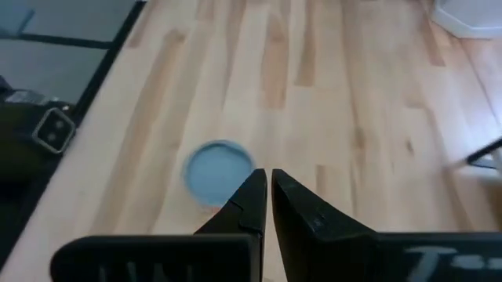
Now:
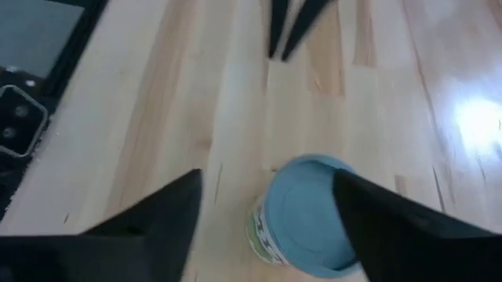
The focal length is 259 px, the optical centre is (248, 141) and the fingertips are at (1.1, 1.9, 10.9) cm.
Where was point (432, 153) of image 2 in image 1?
[351, 149]
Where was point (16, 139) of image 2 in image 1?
[55, 141]
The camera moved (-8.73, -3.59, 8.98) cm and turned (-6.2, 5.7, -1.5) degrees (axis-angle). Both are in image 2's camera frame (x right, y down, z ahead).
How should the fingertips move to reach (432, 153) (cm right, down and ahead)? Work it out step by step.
Same point in image 1: (351, 149)
Lens distortion: small
Corrected for the turn = (351, 149) rotated by (6.2, -5.7, 1.5) degrees = (322, 123)
Parallax in x = 322 - 432 = -110 px
Pixels from centre = 322 - 248 = 74 px
Depth = (focal length × move right - pixels from centre × move ahead) / parallax = (259 × (-8.73) - 74 × 8.98) / (-110) = (-2261.07 - 664.52) / (-110) = -2925.59 / (-110) = 26.6 cm
Right of the camera ≈ 19.2 cm
Down from the camera ≈ 1.2 cm
From the fingertips = (right, down, depth) - fingertips = (19.2, 1.2, 26.6) - (1.1, 1.9, 10.9) = (18.1, -0.7, 15.7) cm
Between the fingers? no
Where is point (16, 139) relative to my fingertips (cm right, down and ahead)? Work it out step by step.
Same point in image 1: (55, 141)
Lens distortion: small
Corrected for the turn = (55, 141) rotated by (6.2, -5.7, 1.5) degrees = (10, 106)
Parallax in y = 106 - 139 = -33 px
Pixels from centre = 106 - 141 = -35 px
Depth = (focal length × move down - pixels from centre × move ahead) / parallax = (259 × (-3.59) - (-35) × 8.98) / (-33) = (-929.81 - (-314.3)) / (-33) = -615.51 / (-33) = 18.7 cm
Right of the camera ≈ -17.0 cm
Down from the camera ≈ -0.2 cm
From the fingertips = (right, down, depth) - fingertips = (-17.0, -0.2, 18.7) - (1.1, 1.9, 10.9) = (-18.1, -2.1, 7.8) cm
Between the fingers? no
